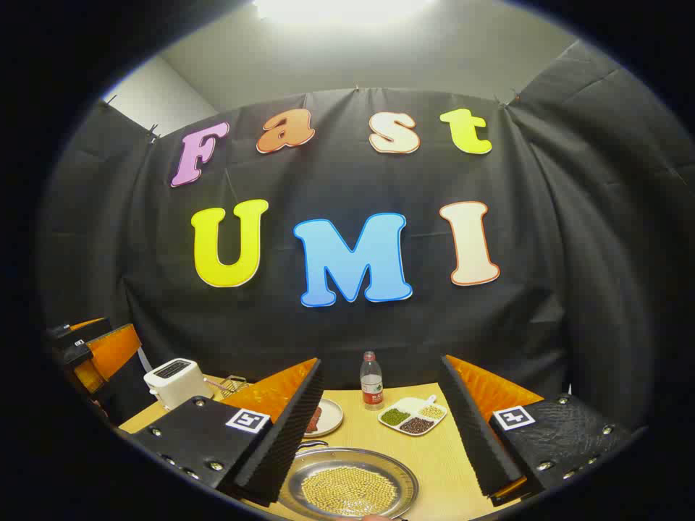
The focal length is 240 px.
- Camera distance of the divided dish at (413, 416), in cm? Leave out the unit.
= 46.2
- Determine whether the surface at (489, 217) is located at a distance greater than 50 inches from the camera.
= no
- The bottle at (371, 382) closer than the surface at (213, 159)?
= yes
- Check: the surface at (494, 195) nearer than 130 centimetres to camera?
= yes
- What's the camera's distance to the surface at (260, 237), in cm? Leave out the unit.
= 74.2
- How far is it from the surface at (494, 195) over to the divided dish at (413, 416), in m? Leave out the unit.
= 0.834
